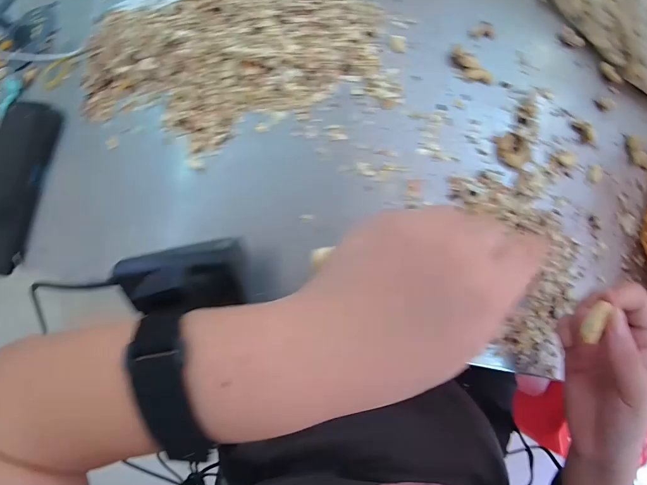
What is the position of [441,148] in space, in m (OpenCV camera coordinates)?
(0.087, -0.070, 0.271)

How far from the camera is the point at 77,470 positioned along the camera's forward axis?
0.127 m

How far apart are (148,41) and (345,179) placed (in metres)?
0.189

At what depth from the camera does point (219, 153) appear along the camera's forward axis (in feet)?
0.892

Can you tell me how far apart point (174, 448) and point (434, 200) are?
0.733 feet

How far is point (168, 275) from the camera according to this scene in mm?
173

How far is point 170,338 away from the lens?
0.144 metres

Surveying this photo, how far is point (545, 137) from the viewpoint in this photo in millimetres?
269

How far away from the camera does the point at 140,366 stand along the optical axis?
0.136 m

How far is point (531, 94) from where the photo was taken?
270mm

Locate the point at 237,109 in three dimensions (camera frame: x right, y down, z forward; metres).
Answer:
(-0.061, -0.099, 0.271)

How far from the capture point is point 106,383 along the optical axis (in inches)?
5.19

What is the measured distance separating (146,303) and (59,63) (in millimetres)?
295

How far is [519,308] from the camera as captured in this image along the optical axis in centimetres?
25.8

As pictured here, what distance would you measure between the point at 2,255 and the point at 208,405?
29.2 centimetres

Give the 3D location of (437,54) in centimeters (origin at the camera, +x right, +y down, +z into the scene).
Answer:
(9.2, -15.1, 27.5)
